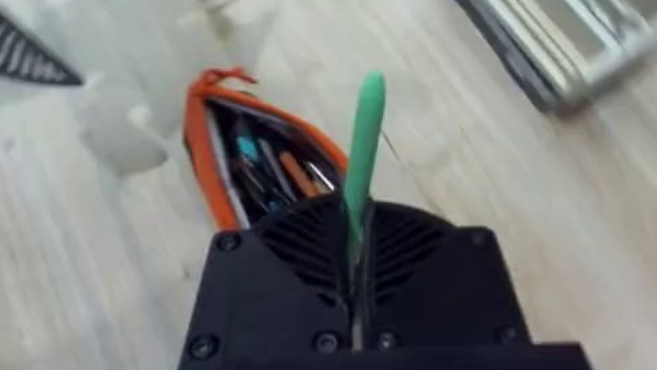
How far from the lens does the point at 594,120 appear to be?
1.470 ft

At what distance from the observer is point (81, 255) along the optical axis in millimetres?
449

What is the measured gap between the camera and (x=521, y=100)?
458mm

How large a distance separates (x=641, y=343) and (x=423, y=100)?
0.272 meters

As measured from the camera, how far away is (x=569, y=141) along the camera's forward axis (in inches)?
17.51

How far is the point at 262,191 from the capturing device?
410 mm

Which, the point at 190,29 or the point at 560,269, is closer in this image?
the point at 560,269

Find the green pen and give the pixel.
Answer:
(359,164)

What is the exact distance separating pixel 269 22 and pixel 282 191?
0.637ft

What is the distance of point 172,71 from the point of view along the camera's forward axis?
49.3cm

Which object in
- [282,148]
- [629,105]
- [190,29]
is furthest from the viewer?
[190,29]

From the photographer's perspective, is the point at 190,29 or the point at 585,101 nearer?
the point at 585,101

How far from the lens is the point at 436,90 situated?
467 millimetres

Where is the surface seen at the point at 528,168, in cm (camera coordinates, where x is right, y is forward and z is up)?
(17.9, 44.1, 1.5)

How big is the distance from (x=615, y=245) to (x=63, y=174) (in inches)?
19.52

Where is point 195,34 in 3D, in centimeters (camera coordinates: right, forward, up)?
(-13.4, 50.3, 15.2)

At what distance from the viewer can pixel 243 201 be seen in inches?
15.26

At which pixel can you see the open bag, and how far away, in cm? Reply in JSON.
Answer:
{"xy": [256, 161], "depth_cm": 41.4}

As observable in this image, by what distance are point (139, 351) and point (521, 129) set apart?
0.382m
